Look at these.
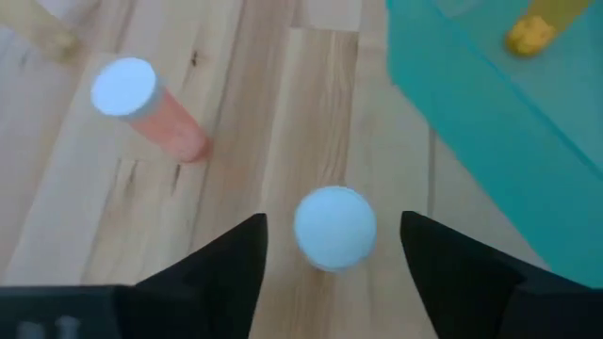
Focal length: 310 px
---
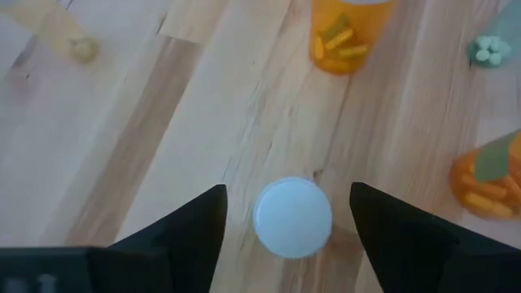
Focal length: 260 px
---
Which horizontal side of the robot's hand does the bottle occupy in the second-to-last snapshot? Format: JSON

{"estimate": "left"}

